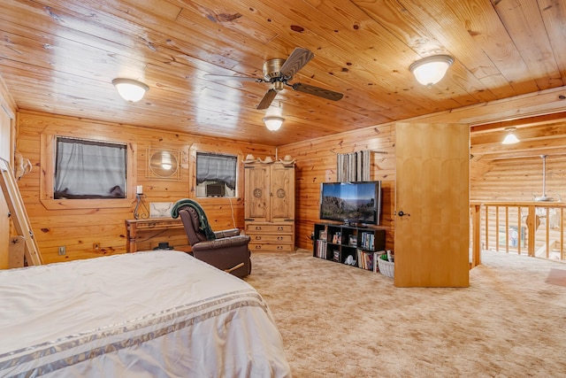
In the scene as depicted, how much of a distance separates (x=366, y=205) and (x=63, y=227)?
4497 millimetres

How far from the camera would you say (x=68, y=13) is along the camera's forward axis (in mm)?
1743

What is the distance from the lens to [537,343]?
2.15 meters

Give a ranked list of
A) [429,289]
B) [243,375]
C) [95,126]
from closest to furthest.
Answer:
[243,375] < [429,289] < [95,126]

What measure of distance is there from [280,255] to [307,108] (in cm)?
270

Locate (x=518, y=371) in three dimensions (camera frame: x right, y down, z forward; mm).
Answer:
(1525, 1179, 1826)

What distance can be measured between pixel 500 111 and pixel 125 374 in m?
4.12

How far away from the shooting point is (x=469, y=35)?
1.97 metres

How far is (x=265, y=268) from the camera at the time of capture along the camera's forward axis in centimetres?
422

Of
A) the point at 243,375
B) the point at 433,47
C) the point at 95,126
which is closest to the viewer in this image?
the point at 243,375

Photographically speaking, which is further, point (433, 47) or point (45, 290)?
point (433, 47)

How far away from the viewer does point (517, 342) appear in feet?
7.15

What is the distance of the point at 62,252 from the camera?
405 centimetres

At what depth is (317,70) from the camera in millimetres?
2527

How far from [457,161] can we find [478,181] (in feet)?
18.3

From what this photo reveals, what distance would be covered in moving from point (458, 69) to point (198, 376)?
9.72 ft

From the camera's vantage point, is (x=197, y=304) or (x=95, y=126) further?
(x=95, y=126)

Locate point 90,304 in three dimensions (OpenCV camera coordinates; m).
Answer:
(-0.85, 0.51, 1.25)

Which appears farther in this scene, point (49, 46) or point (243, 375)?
point (49, 46)

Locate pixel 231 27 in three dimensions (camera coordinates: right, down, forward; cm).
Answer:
(-34, -108, 188)

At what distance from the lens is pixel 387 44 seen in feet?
6.88

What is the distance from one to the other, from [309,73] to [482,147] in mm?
5166

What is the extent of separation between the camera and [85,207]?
423cm
